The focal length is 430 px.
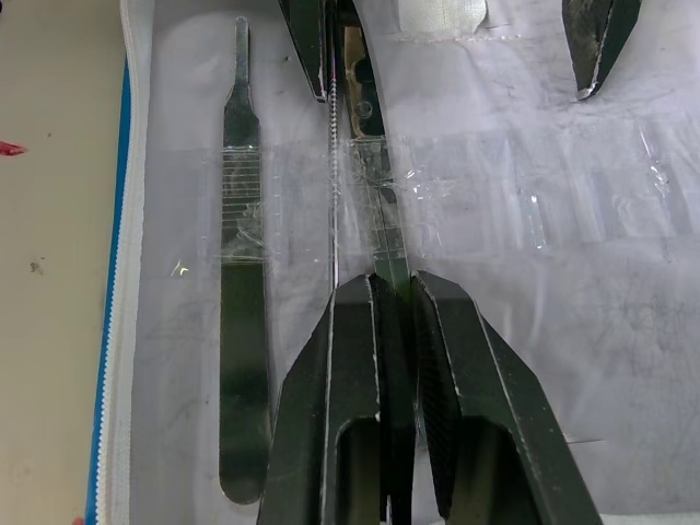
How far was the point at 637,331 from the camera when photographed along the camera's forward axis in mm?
104

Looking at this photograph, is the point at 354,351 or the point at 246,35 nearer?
the point at 354,351

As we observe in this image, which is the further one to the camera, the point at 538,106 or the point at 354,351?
the point at 538,106

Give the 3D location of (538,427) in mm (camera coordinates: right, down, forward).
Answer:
(25, 23, 58)

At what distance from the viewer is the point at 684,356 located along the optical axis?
0.103 meters

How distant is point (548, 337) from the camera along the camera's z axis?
10.3 centimetres

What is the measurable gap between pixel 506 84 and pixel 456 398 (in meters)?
0.096

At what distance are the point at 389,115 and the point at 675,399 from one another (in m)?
0.099

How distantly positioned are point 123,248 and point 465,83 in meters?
0.101

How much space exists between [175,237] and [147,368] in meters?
0.032

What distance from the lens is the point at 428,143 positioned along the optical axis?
0.378 feet

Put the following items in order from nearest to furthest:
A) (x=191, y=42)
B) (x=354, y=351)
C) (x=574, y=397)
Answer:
(x=354, y=351), (x=574, y=397), (x=191, y=42)

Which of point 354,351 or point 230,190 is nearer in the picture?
point 354,351

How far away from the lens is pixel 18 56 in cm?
12.8

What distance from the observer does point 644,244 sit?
10.9cm

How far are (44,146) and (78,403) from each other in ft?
0.237

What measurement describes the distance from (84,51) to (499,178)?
128mm

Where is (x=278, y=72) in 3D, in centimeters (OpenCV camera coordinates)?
(-2.1, -5.2, 12.1)

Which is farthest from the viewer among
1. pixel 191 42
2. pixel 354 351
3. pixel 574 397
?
pixel 191 42

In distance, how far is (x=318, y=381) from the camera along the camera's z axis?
0.215 feet

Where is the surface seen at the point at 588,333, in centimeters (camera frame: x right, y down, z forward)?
(5.7, 1.8, 10.3)

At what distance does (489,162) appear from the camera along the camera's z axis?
0.375 ft

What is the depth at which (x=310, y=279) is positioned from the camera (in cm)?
10.6
